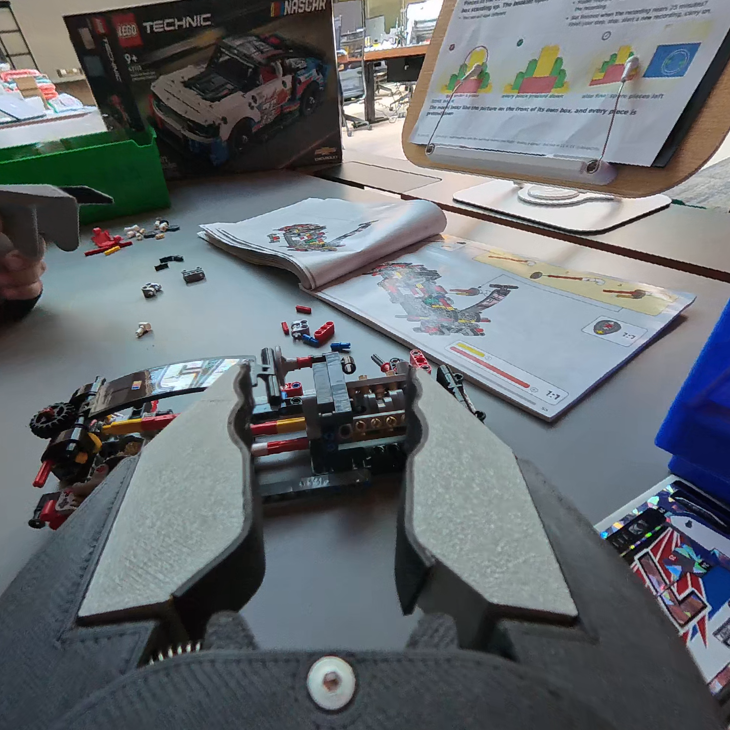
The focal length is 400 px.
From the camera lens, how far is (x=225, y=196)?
0.732 metres

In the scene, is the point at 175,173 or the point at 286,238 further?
the point at 175,173

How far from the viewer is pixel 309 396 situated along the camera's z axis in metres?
0.210

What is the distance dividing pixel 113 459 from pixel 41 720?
0.597 feet

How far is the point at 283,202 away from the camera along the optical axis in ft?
2.217

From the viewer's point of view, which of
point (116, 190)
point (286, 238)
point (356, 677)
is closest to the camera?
point (356, 677)

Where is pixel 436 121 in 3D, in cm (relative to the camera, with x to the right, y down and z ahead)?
(8.4, -29.4, 53.9)

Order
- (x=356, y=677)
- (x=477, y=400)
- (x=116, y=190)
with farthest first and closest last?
1. (x=116, y=190)
2. (x=477, y=400)
3. (x=356, y=677)

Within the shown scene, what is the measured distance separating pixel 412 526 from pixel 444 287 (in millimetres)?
335

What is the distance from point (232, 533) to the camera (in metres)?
0.069

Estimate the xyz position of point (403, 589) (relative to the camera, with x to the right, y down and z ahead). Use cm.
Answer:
(0.7, 4.4, 7.4)

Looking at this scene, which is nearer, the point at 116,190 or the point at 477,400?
the point at 477,400

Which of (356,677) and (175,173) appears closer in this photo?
(356,677)

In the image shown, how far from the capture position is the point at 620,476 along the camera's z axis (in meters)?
0.215

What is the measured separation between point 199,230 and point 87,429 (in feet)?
1.556

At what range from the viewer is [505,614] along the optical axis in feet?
0.198

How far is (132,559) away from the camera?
0.203 feet

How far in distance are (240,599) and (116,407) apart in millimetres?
154

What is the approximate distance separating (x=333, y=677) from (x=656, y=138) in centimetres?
48.7

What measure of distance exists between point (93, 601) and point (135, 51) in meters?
0.971

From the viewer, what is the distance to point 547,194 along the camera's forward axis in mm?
571

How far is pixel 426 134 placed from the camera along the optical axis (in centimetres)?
54.5

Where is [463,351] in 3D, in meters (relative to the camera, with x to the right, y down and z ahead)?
(0.071, -0.007, 0.306)
